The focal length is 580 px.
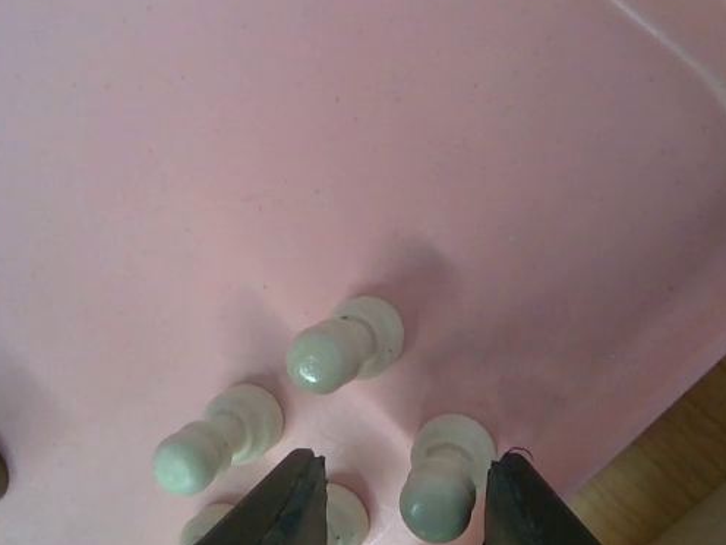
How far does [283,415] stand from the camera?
122mm

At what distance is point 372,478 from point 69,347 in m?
0.08

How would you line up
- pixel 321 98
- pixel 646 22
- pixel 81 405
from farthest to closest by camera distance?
pixel 81 405 > pixel 321 98 > pixel 646 22

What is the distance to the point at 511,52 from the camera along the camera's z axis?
102 millimetres

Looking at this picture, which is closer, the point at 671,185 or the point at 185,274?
the point at 671,185

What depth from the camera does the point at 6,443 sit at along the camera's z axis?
146 millimetres

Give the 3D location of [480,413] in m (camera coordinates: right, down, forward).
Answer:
(0.023, 0.027, 0.109)

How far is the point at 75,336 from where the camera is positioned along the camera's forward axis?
0.14m

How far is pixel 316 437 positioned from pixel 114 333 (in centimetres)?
5.2

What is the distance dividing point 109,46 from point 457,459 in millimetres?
111

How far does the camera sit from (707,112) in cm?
9.2

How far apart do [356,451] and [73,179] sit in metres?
0.09

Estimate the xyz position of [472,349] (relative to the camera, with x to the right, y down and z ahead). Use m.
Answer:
(0.021, 0.015, 0.108)

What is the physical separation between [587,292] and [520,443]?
0.103 feet

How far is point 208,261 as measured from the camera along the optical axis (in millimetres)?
124

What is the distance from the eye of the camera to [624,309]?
9.9 cm

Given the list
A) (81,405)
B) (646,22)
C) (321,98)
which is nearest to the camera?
(646,22)

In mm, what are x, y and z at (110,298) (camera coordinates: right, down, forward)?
(-56, 6, 133)

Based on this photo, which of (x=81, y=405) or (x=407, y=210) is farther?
(x=81, y=405)

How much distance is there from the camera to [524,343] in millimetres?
105

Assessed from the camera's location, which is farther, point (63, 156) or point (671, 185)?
point (63, 156)

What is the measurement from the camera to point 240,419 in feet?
0.38
